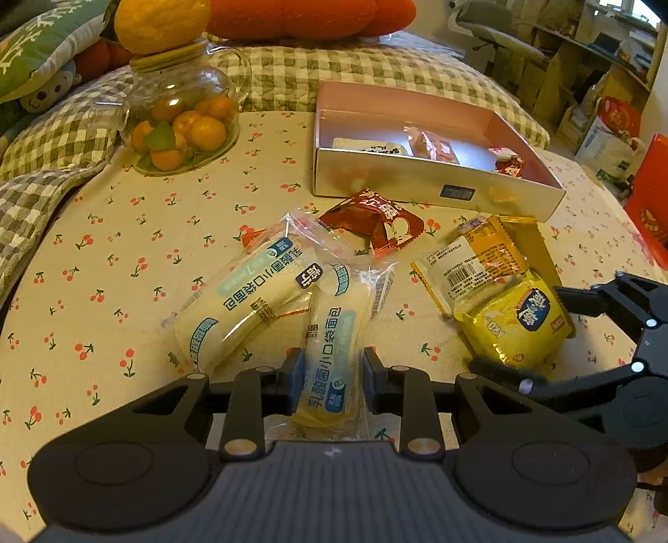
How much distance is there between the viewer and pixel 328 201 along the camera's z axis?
257 mm

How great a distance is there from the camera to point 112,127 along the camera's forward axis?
0.227m

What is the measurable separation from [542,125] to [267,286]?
2236 millimetres

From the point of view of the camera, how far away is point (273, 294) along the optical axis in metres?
0.171

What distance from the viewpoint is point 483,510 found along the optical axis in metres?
0.038

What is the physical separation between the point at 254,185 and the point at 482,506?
0.910ft

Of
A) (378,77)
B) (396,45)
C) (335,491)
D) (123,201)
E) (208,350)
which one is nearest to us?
(335,491)

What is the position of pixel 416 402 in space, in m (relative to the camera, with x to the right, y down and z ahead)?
(0.024, 0.033, 0.079)

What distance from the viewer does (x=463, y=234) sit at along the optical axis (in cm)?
21.4

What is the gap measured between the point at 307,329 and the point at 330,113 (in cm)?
31.0

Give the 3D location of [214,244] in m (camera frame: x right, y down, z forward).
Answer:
(-0.087, -0.030, 0.220)

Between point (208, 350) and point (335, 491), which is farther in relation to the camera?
point (208, 350)

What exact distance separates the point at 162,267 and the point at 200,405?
0.159m

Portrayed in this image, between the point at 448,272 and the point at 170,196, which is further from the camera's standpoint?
the point at 170,196

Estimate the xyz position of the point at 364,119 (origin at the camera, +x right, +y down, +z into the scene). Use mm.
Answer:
(43, -212, 360)

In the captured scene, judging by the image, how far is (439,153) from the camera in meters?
0.267

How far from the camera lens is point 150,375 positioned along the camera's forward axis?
6.16 inches

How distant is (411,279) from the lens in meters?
0.214

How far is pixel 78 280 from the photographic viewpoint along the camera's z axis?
0.186m

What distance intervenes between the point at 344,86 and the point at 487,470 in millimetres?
416

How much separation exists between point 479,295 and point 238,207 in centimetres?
19.7

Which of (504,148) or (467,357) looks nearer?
(467,357)

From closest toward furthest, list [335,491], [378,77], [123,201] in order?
[335,491] → [123,201] → [378,77]
